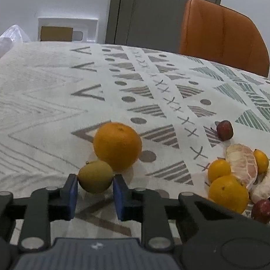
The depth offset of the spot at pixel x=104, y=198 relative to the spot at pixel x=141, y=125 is -7 centimetres.
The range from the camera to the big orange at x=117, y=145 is 18 centimetres.
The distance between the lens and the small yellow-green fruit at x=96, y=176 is 14 centimetres.
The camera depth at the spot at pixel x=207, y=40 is 70 centimetres.
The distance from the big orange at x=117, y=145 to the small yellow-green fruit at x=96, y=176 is 4 centimetres.
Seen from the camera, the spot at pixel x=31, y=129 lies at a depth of 20 centimetres.
